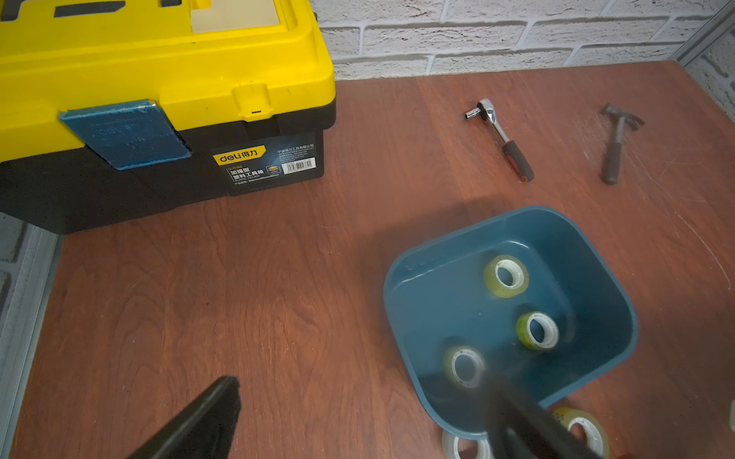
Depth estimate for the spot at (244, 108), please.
about 224 millimetres

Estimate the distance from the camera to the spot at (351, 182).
about 378 millimetres

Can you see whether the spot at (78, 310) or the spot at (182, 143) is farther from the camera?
the spot at (78, 310)

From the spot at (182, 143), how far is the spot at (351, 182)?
about 206 millimetres

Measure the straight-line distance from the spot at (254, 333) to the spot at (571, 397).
about 364 millimetres

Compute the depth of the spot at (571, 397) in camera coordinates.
about 290 millimetres

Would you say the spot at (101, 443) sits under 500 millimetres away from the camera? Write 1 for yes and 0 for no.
1

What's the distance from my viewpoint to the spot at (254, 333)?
about 293 millimetres

